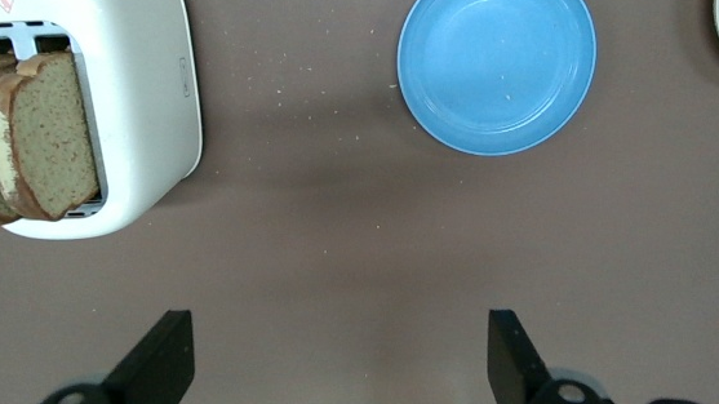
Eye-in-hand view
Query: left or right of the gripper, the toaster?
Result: left
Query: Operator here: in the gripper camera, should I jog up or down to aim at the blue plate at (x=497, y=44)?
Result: up
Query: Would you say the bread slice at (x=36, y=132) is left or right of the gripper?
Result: left
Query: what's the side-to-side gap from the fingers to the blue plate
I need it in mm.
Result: 135 millimeters to the right
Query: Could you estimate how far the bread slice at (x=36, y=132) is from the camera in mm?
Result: 321 millimeters
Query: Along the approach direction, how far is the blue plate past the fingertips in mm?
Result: 359 millimeters
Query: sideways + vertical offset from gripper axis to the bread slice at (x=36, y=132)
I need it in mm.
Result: 208 millimeters to the left / 47 millimeters up
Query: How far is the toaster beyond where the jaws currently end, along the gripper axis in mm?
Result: 204 millimeters
